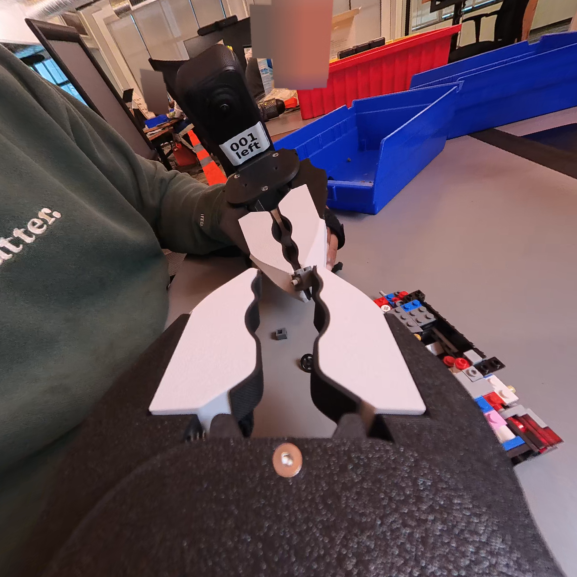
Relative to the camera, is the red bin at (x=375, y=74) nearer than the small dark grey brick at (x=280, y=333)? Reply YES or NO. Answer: NO
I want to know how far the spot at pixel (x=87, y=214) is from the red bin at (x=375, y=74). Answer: 0.774m
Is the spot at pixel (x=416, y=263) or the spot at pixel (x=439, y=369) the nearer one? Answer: the spot at pixel (x=439, y=369)
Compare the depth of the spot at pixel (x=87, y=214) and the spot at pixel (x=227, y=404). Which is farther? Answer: the spot at pixel (x=87, y=214)
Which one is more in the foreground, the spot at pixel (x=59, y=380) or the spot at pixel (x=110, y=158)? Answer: the spot at pixel (x=59, y=380)
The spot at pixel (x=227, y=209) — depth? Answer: 0.218m
